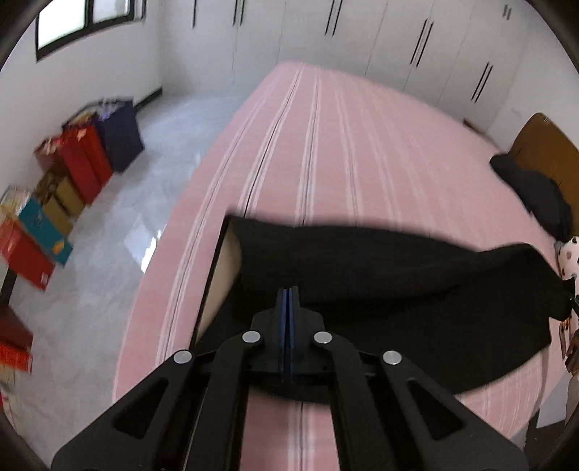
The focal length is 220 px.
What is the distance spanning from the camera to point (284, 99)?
1.856 ft

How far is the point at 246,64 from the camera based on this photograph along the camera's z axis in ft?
4.953

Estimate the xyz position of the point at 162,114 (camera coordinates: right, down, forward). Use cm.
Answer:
(-104.0, -101.7, 142.8)

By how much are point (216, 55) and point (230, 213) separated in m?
2.024

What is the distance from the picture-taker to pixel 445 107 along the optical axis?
1544 mm

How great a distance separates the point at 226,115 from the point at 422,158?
1456mm

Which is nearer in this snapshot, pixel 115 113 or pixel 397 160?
pixel 397 160

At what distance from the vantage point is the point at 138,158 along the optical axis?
108.9 cm

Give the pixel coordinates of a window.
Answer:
[83, 21]

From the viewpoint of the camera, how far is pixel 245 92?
1741 millimetres

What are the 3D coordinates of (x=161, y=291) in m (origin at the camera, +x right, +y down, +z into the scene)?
(-0.150, 0.064, 0.229)

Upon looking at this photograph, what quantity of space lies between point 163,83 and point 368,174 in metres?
2.341

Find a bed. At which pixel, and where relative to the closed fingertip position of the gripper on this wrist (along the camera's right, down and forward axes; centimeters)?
[325, 152], offset (7.6, -20.4, 29.2)

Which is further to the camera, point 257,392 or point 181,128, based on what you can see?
point 181,128

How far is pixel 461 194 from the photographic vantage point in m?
0.460

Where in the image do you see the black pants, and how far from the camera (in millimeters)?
(380,275), 260 millimeters

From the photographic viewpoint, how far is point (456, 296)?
10.47 inches

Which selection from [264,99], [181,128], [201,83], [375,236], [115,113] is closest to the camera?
[375,236]

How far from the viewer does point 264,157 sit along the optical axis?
378 millimetres

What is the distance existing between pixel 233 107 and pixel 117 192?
1.153 meters
